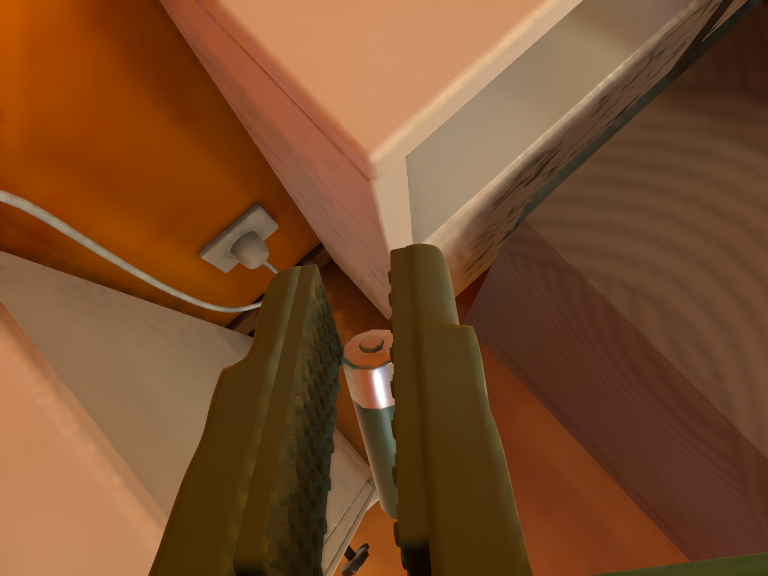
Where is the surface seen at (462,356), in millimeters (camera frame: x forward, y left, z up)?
(90, -11, -10)

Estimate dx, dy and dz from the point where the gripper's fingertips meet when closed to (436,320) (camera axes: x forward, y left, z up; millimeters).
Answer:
(-47, -13, -11)

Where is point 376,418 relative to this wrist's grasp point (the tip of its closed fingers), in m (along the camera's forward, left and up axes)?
(-0.014, -0.003, -0.034)

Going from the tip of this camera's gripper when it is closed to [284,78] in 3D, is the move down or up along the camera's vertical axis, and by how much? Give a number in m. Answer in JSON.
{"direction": "up", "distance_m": 0.067}

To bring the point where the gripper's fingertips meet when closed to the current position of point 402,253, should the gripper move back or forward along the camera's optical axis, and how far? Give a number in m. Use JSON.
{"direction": "back", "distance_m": 0.023}

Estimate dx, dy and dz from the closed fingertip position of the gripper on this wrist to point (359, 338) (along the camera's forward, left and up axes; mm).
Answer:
(-12, 1, -17)

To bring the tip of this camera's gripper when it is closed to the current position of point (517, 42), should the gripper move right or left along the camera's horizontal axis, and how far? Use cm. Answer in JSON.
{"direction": "right", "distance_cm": 5.0}

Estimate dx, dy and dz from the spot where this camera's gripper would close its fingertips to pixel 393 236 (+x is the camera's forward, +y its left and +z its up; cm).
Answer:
(16.3, -0.9, 2.0)

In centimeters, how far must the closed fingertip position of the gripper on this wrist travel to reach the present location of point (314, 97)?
8.6

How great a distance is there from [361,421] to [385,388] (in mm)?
13

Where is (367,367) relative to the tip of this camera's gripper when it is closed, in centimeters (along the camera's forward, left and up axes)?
(-2.1, -0.1, -2.2)

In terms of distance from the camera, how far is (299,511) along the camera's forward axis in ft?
0.276

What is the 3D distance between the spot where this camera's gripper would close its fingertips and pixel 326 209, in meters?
0.299

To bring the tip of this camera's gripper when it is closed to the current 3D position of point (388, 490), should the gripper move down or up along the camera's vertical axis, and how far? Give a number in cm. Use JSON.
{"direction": "down", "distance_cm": 5.3}

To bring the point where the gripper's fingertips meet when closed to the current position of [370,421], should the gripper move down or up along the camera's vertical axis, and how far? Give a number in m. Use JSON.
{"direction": "down", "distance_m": 0.035}

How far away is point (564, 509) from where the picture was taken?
902 millimetres

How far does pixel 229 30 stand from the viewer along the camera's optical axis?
228 millimetres

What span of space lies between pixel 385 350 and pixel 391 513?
4.6 cm

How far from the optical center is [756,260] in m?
0.406
